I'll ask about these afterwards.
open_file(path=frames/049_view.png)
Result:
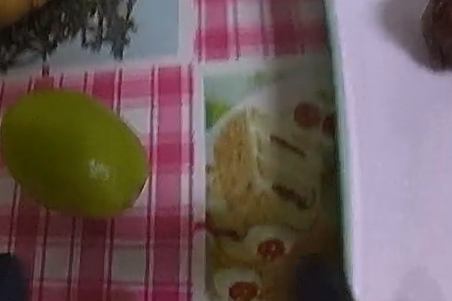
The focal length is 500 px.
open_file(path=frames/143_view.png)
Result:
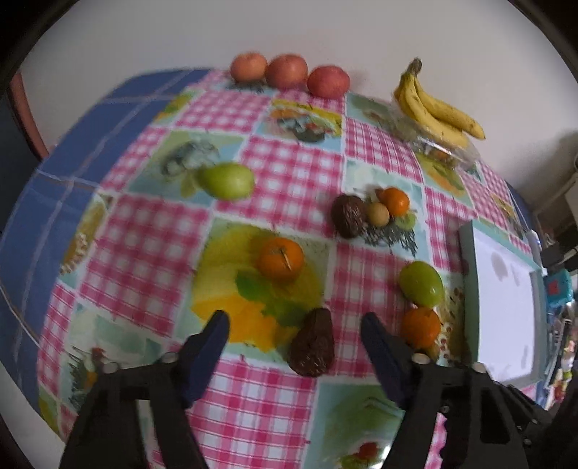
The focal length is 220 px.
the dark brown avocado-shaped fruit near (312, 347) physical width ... 3.1 centimeters
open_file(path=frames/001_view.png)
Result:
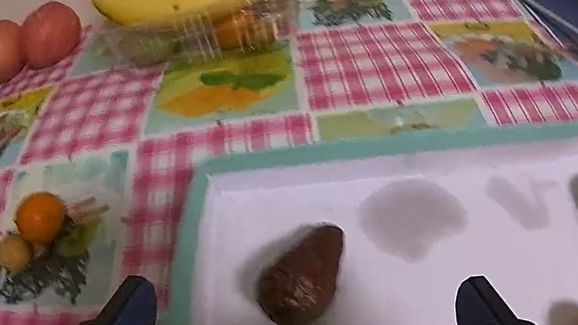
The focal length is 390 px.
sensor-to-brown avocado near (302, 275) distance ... 15.5 centimeters
